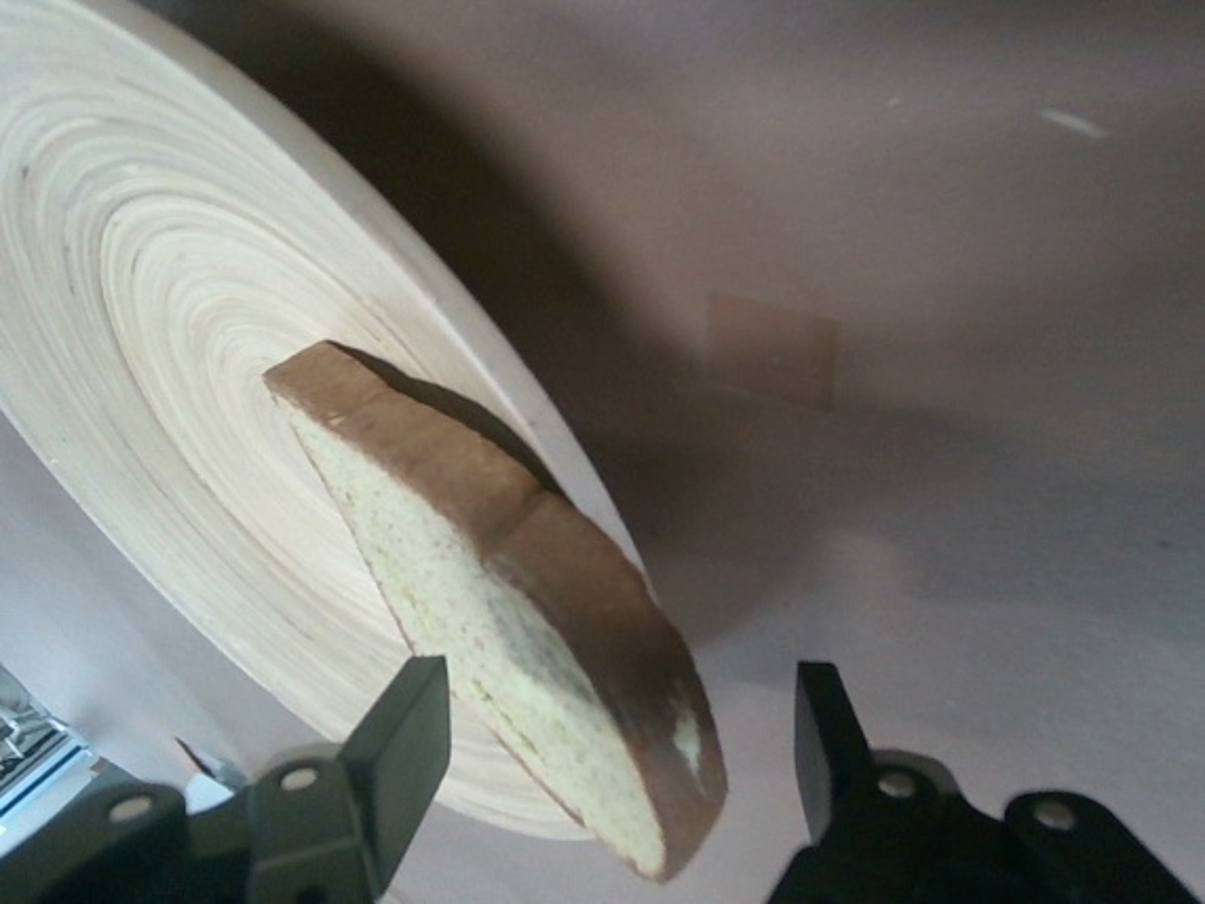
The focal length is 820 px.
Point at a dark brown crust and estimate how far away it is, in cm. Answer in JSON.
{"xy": [541, 545], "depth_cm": 15.5}
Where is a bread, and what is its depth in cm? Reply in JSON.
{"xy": [499, 581], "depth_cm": 15.7}
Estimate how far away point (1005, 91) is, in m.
0.125
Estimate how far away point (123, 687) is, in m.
0.764
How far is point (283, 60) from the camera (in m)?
0.195
